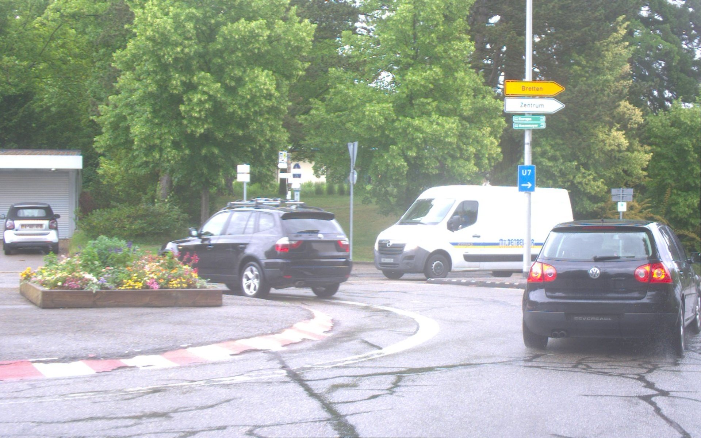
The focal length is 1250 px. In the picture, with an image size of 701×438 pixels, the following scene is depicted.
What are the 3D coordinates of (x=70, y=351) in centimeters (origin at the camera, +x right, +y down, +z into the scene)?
(-274, 134, 1234)

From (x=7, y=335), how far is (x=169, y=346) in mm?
1978

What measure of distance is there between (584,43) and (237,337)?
1396 inches

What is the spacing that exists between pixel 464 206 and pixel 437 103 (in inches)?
388

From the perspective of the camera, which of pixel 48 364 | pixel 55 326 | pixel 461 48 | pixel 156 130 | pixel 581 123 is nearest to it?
pixel 48 364

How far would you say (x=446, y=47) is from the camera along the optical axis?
135 feet

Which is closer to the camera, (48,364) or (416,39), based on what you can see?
(48,364)

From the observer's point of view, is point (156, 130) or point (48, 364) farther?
point (156, 130)

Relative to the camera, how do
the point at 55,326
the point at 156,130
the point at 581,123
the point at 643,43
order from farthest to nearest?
the point at 643,43
the point at 581,123
the point at 156,130
the point at 55,326

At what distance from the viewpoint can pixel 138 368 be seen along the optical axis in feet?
39.8

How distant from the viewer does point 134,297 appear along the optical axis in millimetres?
17236

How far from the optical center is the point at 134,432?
345 inches

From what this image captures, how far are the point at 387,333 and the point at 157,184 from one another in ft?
108

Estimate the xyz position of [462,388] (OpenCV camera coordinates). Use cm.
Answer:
(101, 153, 1105)

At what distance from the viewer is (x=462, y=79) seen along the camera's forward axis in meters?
40.8

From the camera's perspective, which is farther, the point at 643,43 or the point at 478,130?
the point at 643,43

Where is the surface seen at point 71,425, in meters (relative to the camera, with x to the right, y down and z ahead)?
(-2.01, 1.52, 9.05)

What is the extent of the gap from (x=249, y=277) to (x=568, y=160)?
81.6 feet

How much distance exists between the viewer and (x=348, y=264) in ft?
70.8

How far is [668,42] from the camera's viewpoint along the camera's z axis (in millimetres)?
53537

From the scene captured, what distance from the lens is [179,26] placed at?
1379 inches

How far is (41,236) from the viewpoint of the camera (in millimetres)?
38235

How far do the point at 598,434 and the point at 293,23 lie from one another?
3050cm
